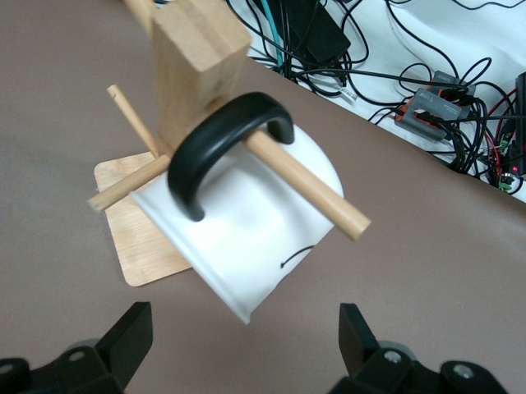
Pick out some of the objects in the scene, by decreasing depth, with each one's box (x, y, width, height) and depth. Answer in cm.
1. black power adapter: [267, 0, 84, 69], 51.9 cm
2. wooden mug rack: [89, 0, 282, 286], 10.4 cm

